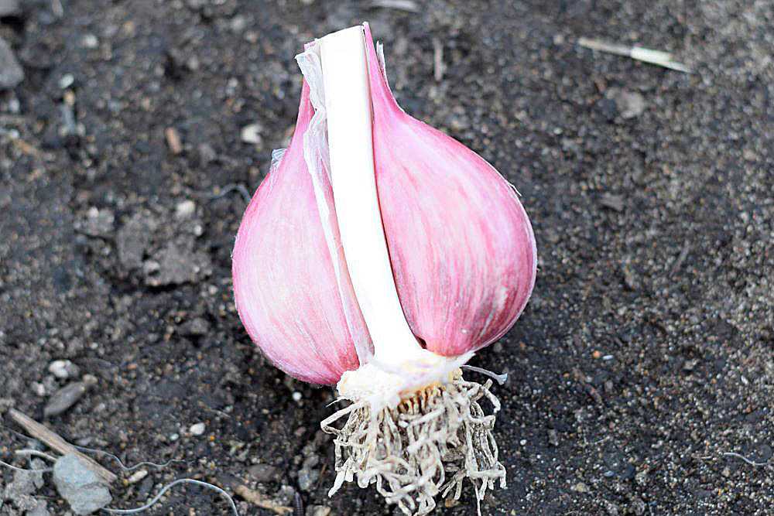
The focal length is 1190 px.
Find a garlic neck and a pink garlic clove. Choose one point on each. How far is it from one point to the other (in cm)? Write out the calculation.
Garlic neck: at (361, 197), depth ≈ 15.9 cm
Pink garlic clove: at (448, 230), depth ≈ 15.4 cm
Offset in the image plane ≈ 1.2 cm
Depth offset = 15.9 − 15.4 = 0.5 cm
Total distance = √(offset in the image plane² + depth offset²) = √(1.2² + 0.5²) = 1.3 cm
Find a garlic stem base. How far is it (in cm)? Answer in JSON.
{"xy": [398, 377], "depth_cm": 15.4}
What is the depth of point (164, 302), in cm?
19.4
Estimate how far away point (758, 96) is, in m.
0.203
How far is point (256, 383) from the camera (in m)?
0.186
